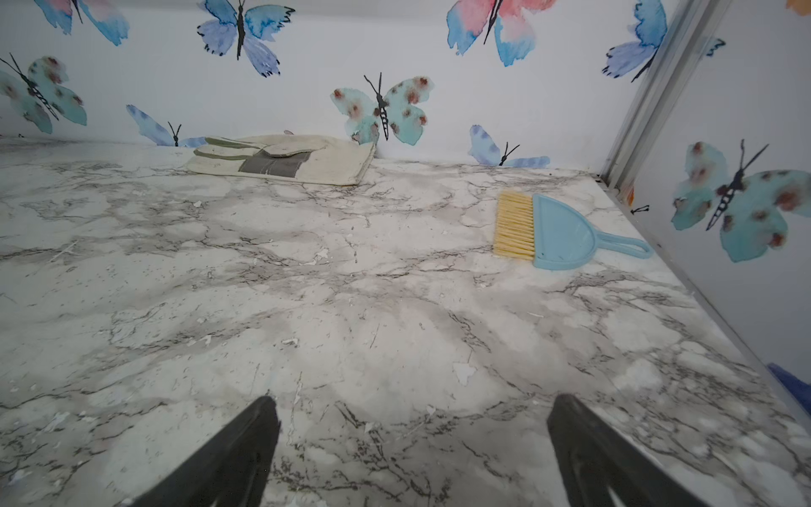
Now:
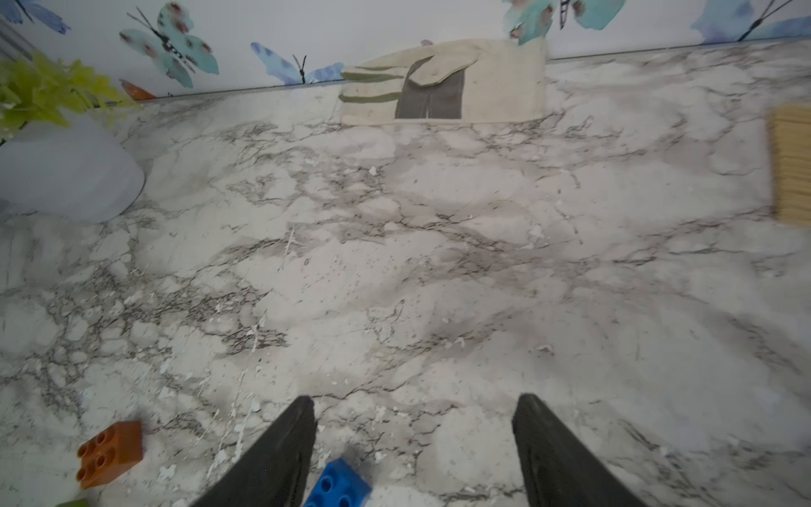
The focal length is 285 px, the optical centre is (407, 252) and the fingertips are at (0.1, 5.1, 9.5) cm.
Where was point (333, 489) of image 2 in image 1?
out of view
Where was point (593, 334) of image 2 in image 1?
[340, 328]
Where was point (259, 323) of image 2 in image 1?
out of view
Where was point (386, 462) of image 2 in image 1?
[26, 481]
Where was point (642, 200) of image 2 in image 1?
[411, 237]
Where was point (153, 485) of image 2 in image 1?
out of view
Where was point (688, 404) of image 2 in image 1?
[402, 382]
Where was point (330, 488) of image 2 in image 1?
out of view
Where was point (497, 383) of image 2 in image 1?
[226, 376]
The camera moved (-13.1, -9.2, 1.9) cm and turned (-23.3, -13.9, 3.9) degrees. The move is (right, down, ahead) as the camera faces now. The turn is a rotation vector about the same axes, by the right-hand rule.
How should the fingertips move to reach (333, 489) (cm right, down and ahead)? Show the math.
Match in image 1: out of view, so can't triangulate
Estimated depth: about 18.2 cm
Right of the camera: about -4.8 cm
Down from the camera: about 14.2 cm
From the fingertips = (right, down, depth) - fingertips = (-4.8, 14.2, 18.2) - (0.1, 5.1, 9.5) = (-4.9, 9.1, 8.7) cm
Between the fingers? no
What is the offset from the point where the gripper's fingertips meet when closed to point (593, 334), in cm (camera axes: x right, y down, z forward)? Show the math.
Match in image 1: (340, 328)
Lens distortion: small
Without the rotation = (340, 328) rotated by (23.3, 13.9, -3.9) degrees = (413, 211)
Parallax in x = 413 - 593 = -180 px
Pixels from centre = 413 - 407 = 6 px
Depth = (focal length * move right - pixels from centre * move ahead) / parallax = (285 * (-13.1) - 6 * 1.9) / (-180) = (-3733.5 - 11.4) / (-180) = -3744.9 / (-180) = 20.8 cm
Right of the camera: about 13.6 cm
Down from the camera: about 5.6 cm
From the fingertips = (right, down, depth) - fingertips = (13.6, 5.6, 20.8) - (0.1, 5.1, 9.5) = (13.5, 0.5, 11.3) cm
Between the fingers? no
